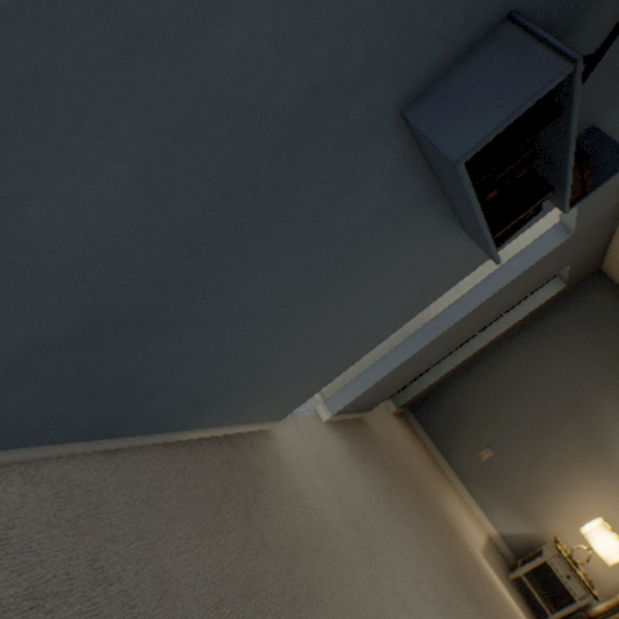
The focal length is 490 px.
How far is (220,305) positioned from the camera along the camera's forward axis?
4.65ft

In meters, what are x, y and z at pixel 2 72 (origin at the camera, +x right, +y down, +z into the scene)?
(-0.40, -0.31, 0.58)

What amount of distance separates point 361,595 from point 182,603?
1.24m

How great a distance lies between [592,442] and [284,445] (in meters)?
3.45

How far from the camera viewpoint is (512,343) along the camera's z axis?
534 centimetres

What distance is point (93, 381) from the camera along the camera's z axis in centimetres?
137

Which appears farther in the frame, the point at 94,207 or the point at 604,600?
the point at 604,600

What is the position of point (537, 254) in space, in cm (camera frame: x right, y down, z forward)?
(146, -38, 325)

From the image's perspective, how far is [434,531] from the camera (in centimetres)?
405

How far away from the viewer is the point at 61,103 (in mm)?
660

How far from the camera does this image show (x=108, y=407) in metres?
1.55

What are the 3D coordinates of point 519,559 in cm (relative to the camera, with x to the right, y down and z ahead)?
(194, 231, 498)

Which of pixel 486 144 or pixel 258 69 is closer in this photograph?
pixel 258 69

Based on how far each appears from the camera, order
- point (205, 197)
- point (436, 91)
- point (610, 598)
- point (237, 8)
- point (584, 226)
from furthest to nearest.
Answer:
point (610, 598)
point (584, 226)
point (436, 91)
point (205, 197)
point (237, 8)

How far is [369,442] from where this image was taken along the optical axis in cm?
420

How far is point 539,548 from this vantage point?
16.1ft

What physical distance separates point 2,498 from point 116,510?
0.40 metres

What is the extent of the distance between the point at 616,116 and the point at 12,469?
8.20 feet

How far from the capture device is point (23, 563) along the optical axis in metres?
1.34

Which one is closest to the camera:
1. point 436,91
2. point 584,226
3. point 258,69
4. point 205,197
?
point 258,69

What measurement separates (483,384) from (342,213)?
4.51 m

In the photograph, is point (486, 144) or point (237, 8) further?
point (486, 144)

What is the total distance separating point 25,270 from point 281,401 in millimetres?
1862
